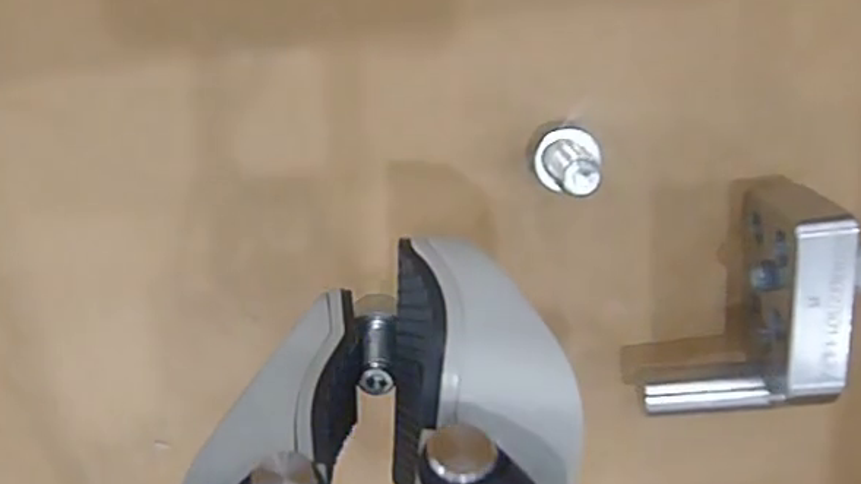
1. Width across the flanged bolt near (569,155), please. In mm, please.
12 mm
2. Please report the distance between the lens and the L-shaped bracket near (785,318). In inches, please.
4.9 in
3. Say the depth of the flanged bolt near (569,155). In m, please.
0.128 m
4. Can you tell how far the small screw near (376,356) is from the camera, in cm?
12.2 cm
